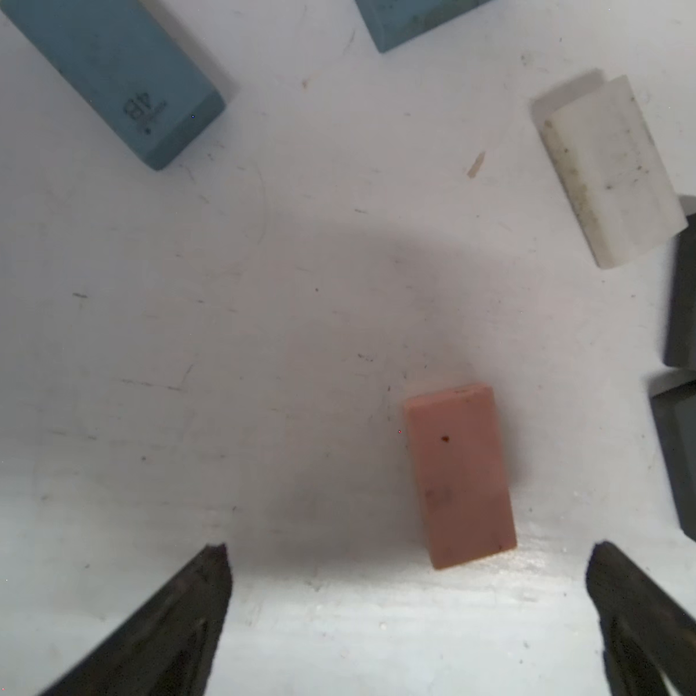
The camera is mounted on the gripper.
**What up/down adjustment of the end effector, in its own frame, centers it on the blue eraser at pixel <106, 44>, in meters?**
0.105 m up

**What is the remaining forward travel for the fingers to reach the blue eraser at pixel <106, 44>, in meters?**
About 0.049 m

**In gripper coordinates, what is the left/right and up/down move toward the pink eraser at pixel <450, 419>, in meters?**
0.013 m right; 0.023 m up

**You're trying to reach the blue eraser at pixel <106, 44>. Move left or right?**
Left

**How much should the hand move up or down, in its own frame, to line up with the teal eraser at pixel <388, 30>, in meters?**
0.109 m up

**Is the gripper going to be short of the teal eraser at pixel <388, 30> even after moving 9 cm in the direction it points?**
No

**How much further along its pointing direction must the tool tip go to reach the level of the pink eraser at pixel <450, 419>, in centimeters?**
About 2.3 cm

